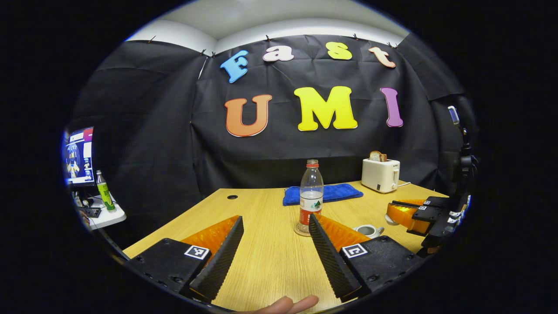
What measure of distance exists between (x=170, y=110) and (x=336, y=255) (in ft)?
3.071

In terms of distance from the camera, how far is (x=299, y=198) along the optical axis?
53.1 centimetres

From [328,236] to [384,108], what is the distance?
34.40 inches

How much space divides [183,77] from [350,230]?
1124 millimetres

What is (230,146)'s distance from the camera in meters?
0.743

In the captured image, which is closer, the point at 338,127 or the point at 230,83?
the point at 338,127

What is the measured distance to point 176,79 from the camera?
0.569m

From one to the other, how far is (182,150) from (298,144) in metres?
0.675

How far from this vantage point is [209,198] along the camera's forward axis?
0.565 m

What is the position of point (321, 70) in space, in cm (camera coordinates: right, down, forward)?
(26.6, -62.0, 66.4)

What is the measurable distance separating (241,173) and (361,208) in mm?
626

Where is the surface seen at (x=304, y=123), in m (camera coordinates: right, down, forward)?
(0.142, -0.215, 0.703)

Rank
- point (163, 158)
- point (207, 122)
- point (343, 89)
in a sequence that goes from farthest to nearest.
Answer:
point (207, 122), point (343, 89), point (163, 158)

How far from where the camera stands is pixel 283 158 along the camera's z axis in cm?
72.4

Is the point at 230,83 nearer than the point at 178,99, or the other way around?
the point at 178,99

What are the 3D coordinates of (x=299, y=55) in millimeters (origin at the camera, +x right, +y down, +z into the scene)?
(147, -801, 683)

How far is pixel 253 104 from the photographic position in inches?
29.43

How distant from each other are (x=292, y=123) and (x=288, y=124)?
0.078 feet

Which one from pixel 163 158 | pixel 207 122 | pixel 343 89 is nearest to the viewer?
pixel 163 158

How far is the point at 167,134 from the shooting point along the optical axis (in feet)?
1.899

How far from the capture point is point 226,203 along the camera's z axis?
0.522m

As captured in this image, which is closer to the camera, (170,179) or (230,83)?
(170,179)

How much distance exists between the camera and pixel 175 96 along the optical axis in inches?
23.23
